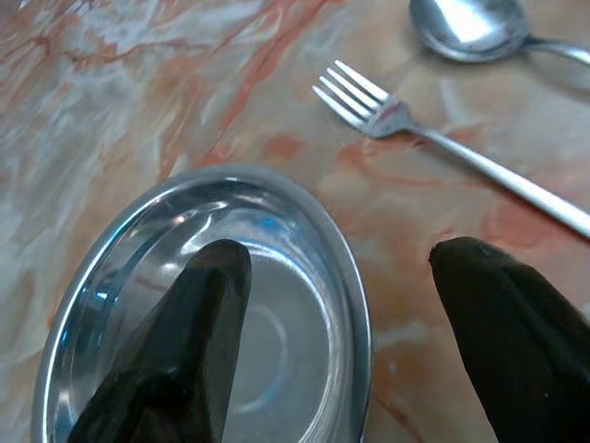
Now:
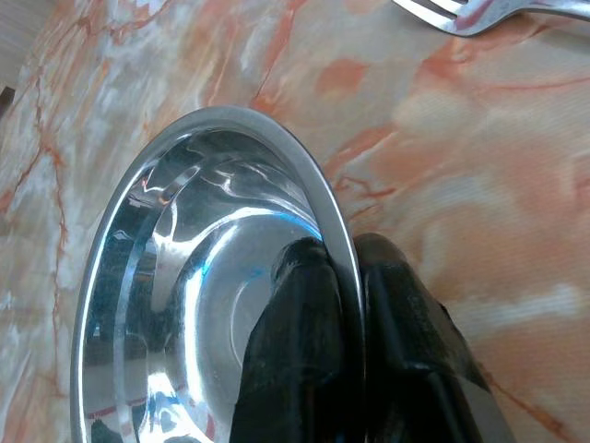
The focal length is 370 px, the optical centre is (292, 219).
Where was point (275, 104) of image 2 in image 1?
[226, 160]
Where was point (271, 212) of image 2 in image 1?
hidden
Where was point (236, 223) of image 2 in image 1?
[183, 256]
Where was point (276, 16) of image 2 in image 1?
[235, 86]
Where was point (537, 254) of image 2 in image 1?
[402, 299]
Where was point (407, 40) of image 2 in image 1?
[333, 130]
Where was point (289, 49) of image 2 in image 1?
[243, 116]
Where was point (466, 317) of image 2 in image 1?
hidden
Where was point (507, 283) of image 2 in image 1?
[381, 318]
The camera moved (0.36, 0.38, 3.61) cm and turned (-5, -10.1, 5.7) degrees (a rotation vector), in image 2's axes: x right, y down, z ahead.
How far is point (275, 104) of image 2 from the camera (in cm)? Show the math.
Match in image 1: (226, 160)
Lens distortion: small
With the camera's turn undone = (226, 160) rotated by (5, 10.1, -5.7) degrees = (284, 131)
Parallax in y = 131 - 104 = 27 px
Pixels from centre = 131 - 219 = -88 px
Depth = (focal length * move down - pixels from centre * move ahead) / parallax = (370 * 0.38 - (-88) * 3.61) / 27 = (140.6 - (-317.68)) / 27 = 458.28 / 27 = 17.0 cm
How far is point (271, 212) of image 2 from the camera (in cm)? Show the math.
Match in image 1: hidden, so can't triangulate
Estimated depth: about 14.6 cm
